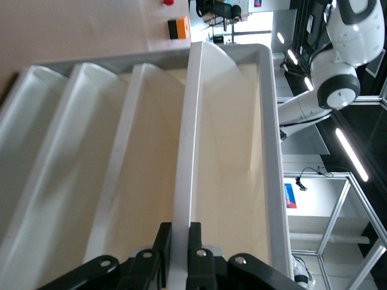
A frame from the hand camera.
the top drawer seen at <227, 150> range from camera = 35 centimetres
depth of the surface at <22, 133> = 25 centimetres
front-most of the surface at <211, 89>, the surface at <199, 230> = The surface at <199, 230>
shallower of the surface at <107, 53> and the surface at <207, 113> = The surface at <207, 113>
the surface at <236, 172> distance from lens = 41 centimetres
distance from the surface at <22, 133> to the top drawer seen at <227, 150> = 25 centimetres
the surface at <150, 121> observed depth = 25 centimetres
